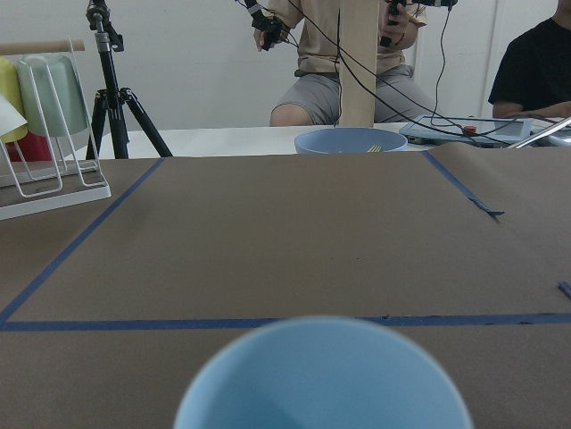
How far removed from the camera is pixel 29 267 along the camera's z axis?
0.354 m

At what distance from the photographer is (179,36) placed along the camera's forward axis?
7.530 feet

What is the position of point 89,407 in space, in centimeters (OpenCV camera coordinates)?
(-10.4, 10.1, 21.9)

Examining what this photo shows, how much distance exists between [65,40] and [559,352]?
1.785 ft

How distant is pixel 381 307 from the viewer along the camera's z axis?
0.949ft

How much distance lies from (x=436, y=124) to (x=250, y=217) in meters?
0.821

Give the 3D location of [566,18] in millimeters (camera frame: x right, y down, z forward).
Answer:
(930, -659, 1365)

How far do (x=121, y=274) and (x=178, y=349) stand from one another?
0.112 m

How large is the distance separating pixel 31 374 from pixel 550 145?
3.442 feet

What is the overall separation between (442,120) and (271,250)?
0.952m

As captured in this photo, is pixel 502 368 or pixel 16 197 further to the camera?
pixel 16 197

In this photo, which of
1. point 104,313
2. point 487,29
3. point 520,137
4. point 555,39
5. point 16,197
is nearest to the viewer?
point 104,313

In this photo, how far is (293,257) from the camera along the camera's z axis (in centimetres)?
35.5

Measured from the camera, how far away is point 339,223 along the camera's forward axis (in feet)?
1.351

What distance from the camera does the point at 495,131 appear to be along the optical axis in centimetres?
102.0

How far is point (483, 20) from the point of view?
2.294 m

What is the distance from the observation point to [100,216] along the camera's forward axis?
0.448 metres

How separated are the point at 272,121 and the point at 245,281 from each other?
3.556 ft

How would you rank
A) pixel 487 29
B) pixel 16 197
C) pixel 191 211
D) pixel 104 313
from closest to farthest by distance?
pixel 104 313 < pixel 191 211 < pixel 16 197 < pixel 487 29

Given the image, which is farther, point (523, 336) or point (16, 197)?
point (16, 197)

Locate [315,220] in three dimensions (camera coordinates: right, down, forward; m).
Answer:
(0.030, 0.003, 0.420)

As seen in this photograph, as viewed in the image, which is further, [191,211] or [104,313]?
[191,211]

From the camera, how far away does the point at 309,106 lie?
1365 millimetres
